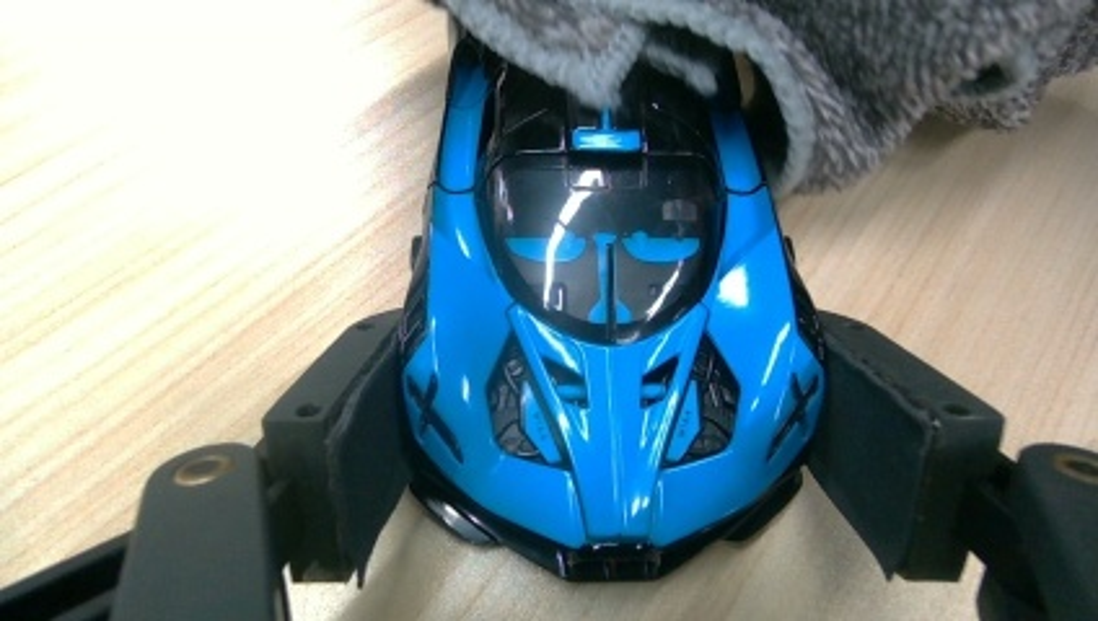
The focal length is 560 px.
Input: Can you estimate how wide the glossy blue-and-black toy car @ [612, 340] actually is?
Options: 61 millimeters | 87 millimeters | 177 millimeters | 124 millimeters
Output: 61 millimeters
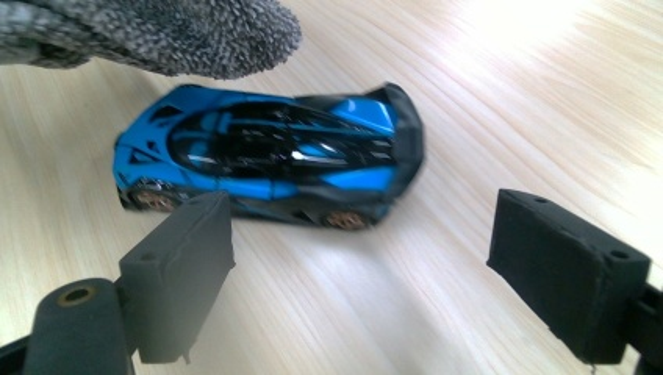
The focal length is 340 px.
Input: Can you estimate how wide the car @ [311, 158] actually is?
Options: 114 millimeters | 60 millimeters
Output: 60 millimeters
